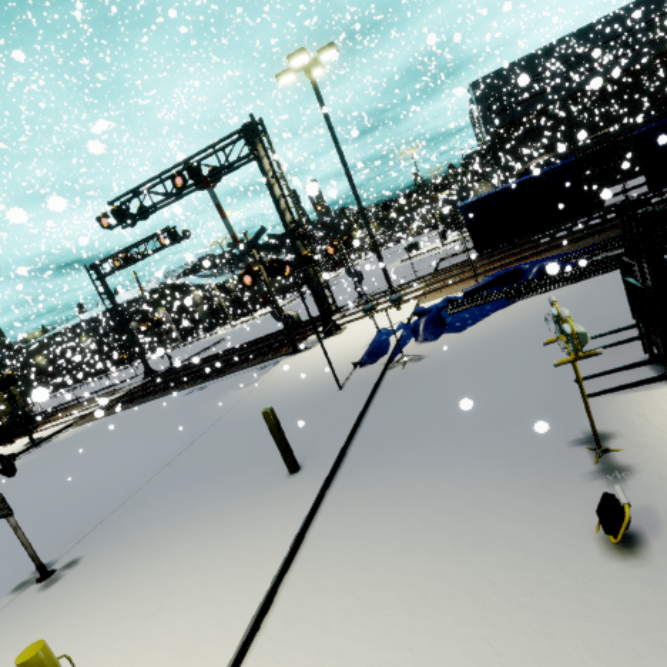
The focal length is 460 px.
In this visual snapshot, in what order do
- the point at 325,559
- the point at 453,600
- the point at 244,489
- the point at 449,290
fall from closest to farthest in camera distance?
the point at 453,600 < the point at 325,559 < the point at 244,489 < the point at 449,290

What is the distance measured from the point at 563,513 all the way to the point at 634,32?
6023 centimetres

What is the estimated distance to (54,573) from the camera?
24.2 feet

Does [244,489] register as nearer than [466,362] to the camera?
Yes

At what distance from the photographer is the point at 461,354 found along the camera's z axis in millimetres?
10469

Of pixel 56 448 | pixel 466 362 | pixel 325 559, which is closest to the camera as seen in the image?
pixel 325 559

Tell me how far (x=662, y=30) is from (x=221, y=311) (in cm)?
6095

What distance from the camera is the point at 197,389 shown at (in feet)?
70.0

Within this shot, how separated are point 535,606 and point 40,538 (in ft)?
35.4

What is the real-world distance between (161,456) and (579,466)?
35.9 feet

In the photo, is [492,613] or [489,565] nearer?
[492,613]

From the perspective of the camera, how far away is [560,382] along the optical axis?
708cm

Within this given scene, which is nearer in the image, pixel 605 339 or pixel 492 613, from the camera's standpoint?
pixel 492 613

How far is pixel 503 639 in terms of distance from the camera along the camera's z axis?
333 centimetres

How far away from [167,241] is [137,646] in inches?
531

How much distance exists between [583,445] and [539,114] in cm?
5596

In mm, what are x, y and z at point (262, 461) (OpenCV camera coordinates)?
(-1319, 2419, 8509)

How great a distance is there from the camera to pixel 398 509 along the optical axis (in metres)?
5.53

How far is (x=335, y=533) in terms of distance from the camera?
556 cm

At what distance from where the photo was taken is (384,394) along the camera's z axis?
9.91 m

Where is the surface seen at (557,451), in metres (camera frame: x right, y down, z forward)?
(2.71, 1.43, 5.36)

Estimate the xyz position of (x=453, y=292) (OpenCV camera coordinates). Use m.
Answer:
(4.87, -1.59, 18.35)

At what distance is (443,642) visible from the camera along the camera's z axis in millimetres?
3511
